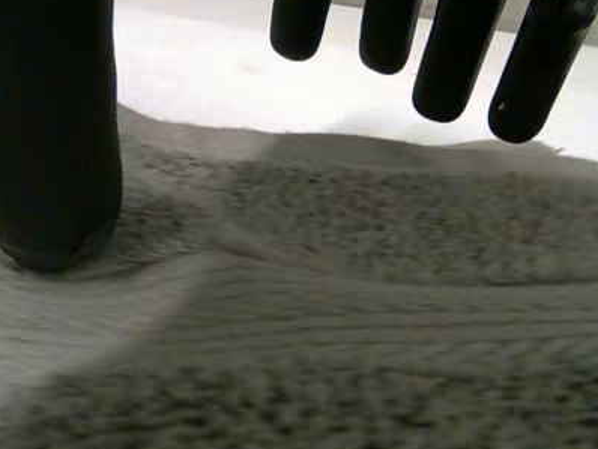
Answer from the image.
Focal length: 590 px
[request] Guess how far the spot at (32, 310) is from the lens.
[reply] Estimated at 0.114 m.
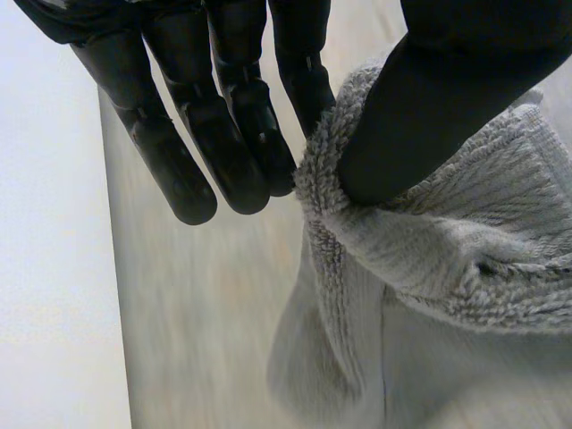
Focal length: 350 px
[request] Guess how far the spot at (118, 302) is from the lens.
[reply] Estimated at 0.532 m.
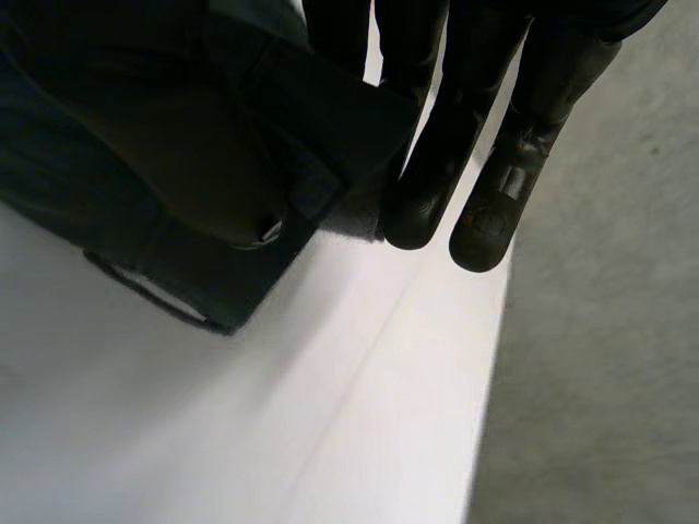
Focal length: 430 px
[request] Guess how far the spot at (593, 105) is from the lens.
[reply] Estimated at 0.589 m.
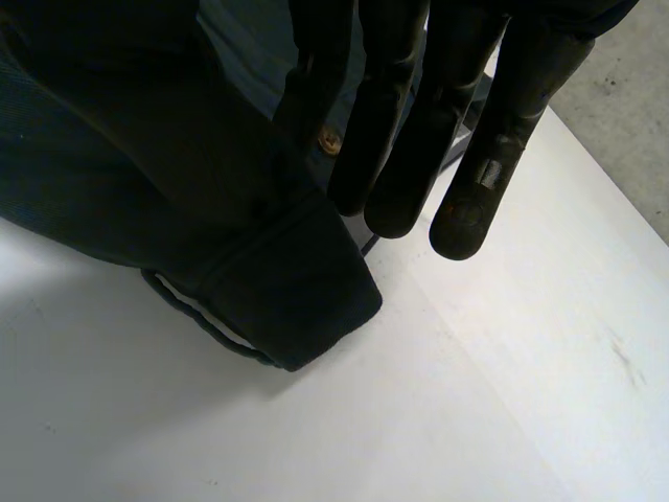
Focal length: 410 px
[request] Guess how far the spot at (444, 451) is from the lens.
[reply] Estimated at 0.178 m.
